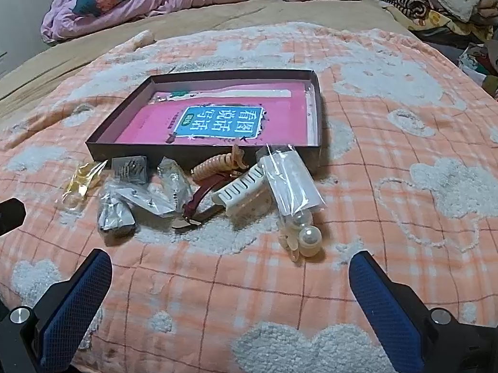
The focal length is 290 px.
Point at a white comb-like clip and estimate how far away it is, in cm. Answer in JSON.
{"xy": [247, 185], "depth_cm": 29.0}
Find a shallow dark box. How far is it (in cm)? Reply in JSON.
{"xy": [98, 144], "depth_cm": 35.9}
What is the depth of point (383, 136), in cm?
35.4
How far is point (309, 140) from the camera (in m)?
0.371
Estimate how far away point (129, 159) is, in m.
0.344
